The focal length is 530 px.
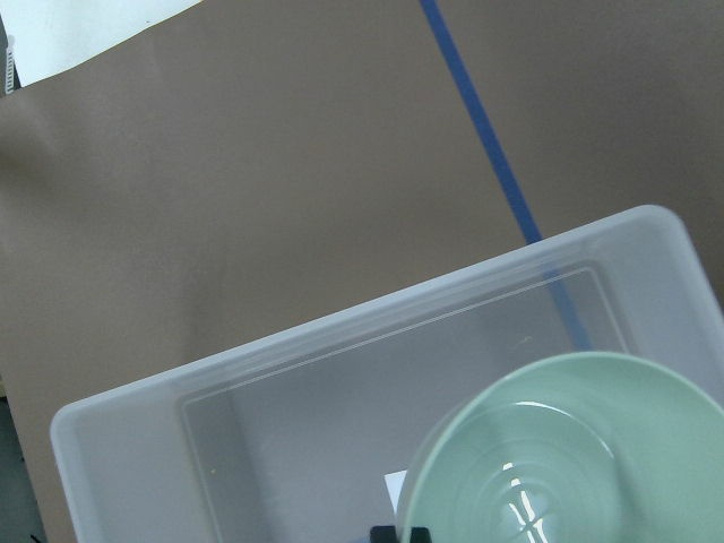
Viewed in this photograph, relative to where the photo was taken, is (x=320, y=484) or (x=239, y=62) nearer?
(x=320, y=484)

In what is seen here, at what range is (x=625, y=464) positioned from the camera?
0.711 feet

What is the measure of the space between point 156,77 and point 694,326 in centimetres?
38.4

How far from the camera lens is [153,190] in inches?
15.27

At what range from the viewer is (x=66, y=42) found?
18.83 inches

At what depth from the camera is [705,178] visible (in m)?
0.318

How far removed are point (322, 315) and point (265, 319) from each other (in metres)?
0.041

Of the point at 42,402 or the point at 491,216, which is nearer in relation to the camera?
the point at 491,216

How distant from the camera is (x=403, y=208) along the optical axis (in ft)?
1.154

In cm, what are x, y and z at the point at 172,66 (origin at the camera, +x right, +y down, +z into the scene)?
(-14.2, -15.6, 39.4)

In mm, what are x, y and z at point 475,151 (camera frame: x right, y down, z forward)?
(74, -81, 346)

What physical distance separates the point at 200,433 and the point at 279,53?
274mm

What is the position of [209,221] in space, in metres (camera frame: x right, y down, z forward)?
(-0.109, -0.038, 0.377)

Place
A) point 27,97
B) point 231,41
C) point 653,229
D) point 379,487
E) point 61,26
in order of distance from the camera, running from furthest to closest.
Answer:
1. point 61,26
2. point 27,97
3. point 231,41
4. point 379,487
5. point 653,229

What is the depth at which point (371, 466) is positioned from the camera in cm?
33.8

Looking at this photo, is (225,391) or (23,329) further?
(23,329)

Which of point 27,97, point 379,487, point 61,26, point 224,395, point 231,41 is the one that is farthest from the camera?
point 61,26

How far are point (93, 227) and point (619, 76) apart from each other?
1.250 ft

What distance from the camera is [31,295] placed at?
400 mm

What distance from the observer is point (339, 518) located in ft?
1.110

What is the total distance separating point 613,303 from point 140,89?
36.5cm

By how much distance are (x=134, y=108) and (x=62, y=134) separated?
6.3 cm

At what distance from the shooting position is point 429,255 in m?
0.346
